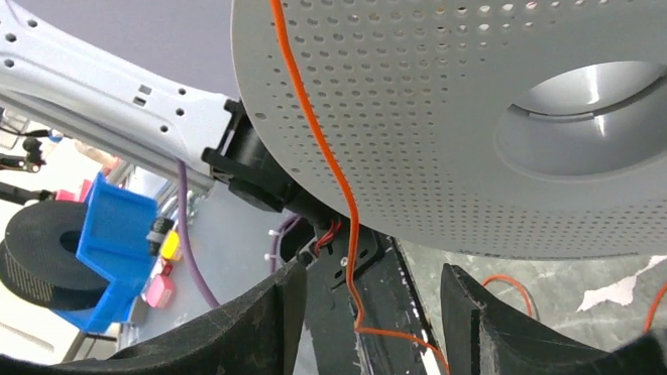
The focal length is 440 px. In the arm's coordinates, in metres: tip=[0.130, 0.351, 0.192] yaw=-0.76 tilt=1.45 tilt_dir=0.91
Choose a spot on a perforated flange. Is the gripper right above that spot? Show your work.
Perforated flange: at (424, 53)
Where the gripper would land: (566, 370)
Gap right in the image ≈ 0.055 m (measured in the arm's xy plane; from this camera angle, the point appears left of the landing spot)
Gap up in the image ≈ 0.023 m
Image right, in the arm's axes = (cos(yaw), sin(yaw)) = (cos(-0.76), sin(-0.76)) = (0.725, -0.689)
Image up, in the arm's axes = (-sin(yaw), cos(yaw)) = (0.689, 0.725)
Move = gap right × image right + gap up × image up = 0.055 × (0.725, -0.689) + 0.023 × (0.689, 0.725) = (0.056, -0.021) m
Target = tip + move = (0.130, 0.351) + (0.056, -0.021) = (0.186, 0.330) m
Distance to move = √(0.056² + (-0.021)²) = 0.060 m
Lined up (within 0.02 m)? 0.060 ≥ 0.02, so no
